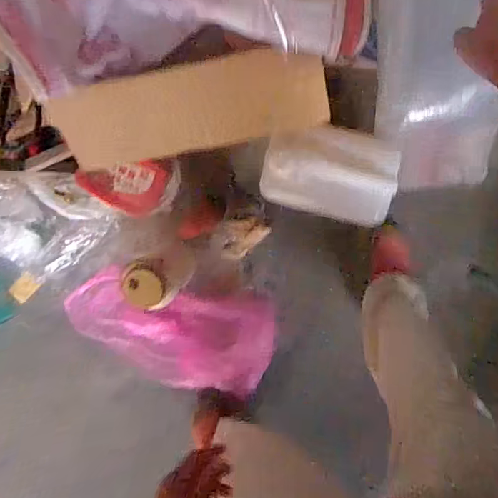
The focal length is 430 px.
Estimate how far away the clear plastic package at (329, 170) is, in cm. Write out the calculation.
Endpoints: (264, 155), (397, 189)
Real size ≈ 25.8 cm
Apparent size = √((397 − 264)² + (189 − 155)²) = 137 px
Distance = focal length × real size ÷ apparent size = 430 × 25.8 ÷ 137 = 81.0 cm
